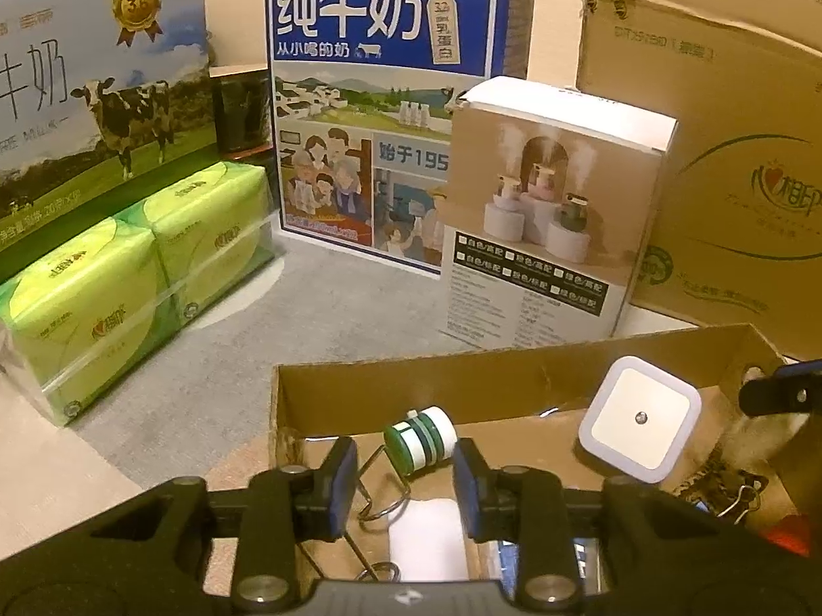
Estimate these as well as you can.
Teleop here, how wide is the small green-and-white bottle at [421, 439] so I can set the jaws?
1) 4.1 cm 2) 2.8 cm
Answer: 1
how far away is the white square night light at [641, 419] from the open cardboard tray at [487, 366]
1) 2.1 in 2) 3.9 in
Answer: 2
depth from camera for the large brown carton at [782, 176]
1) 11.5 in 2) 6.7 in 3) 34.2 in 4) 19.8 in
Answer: 1
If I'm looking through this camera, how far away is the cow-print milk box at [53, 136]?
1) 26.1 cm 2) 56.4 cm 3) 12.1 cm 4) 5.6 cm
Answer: 1
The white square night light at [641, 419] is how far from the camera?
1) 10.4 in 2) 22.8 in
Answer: 1
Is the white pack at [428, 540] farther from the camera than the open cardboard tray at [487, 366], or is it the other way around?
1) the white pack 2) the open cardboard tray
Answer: 2
